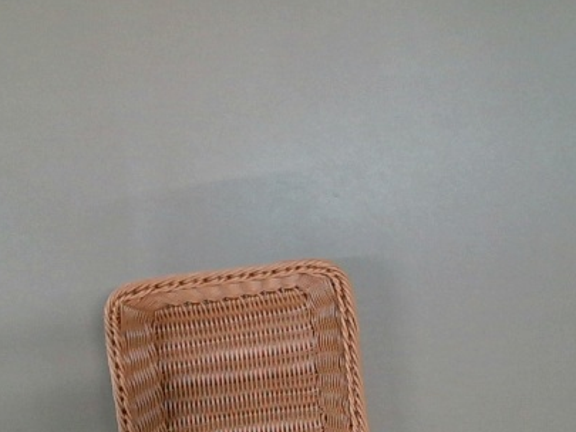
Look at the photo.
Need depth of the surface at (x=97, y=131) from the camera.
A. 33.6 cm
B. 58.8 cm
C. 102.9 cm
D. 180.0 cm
B. 58.8 cm
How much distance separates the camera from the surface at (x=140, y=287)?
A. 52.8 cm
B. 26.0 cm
A. 52.8 cm
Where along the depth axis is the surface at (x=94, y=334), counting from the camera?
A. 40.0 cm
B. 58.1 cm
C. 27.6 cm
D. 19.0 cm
B. 58.1 cm
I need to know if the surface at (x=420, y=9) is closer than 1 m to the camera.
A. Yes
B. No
A. Yes
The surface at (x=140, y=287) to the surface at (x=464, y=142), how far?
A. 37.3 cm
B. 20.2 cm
A. 37.3 cm
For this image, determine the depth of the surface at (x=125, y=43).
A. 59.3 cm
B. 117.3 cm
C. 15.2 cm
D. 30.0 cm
A. 59.3 cm
